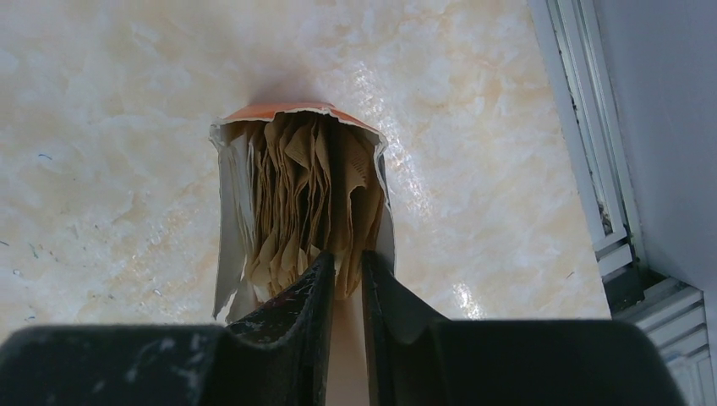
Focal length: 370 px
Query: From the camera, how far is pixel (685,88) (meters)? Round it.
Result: 0.26 meters
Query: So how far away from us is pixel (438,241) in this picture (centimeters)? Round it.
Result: 28 centimeters
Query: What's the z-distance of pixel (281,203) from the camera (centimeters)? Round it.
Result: 16 centimeters
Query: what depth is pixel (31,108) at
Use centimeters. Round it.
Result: 21 centimeters
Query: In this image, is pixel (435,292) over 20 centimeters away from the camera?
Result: yes
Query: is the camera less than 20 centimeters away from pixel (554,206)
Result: no
